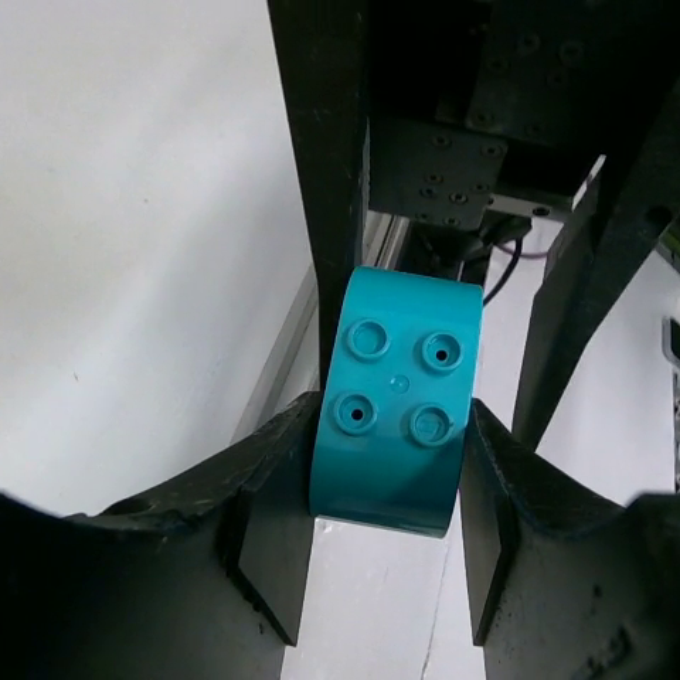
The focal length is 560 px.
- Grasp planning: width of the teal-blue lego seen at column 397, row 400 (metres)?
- It measures about 0.032 m.
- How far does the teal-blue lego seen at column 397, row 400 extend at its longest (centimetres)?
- My estimate is 5.9 cm.
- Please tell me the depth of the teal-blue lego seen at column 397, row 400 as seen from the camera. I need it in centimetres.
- The teal-blue lego seen at column 397, row 400 sits about 12.3 cm away.
